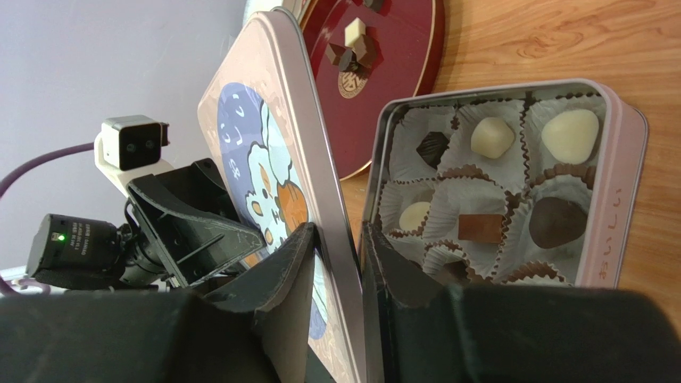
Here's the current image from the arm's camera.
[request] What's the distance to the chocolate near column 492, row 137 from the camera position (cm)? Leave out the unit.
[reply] 24.3
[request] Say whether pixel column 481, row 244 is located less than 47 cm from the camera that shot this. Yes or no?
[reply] Yes
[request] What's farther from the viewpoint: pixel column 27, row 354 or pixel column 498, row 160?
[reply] pixel column 498, row 160
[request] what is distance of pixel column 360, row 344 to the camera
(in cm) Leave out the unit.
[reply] 15.0
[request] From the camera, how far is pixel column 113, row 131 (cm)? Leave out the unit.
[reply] 28.5
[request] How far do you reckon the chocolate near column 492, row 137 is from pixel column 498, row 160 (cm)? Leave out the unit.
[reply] 1.7
